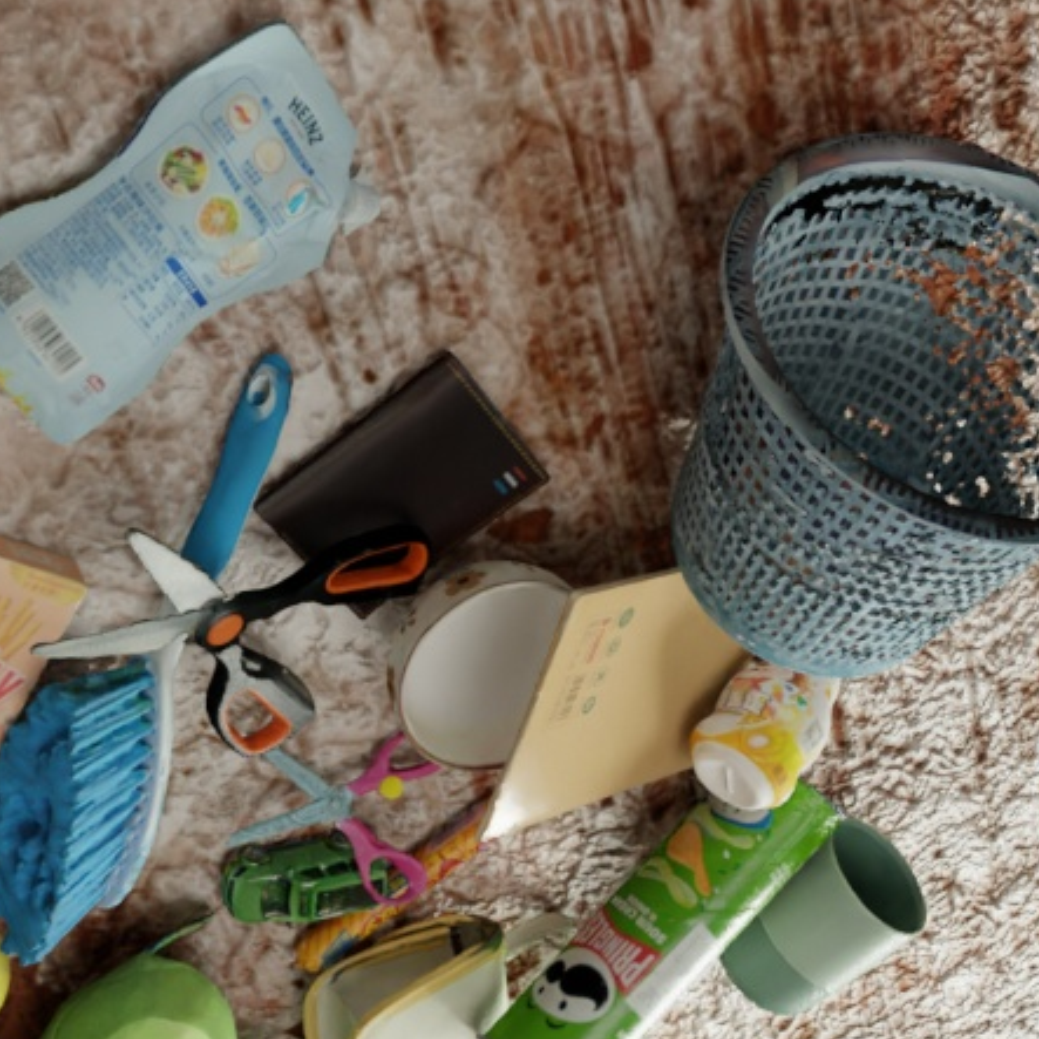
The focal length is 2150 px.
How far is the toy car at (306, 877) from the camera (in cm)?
115.7
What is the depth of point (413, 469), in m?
1.04
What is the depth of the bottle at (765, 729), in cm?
118.3
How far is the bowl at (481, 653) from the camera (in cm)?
109.5
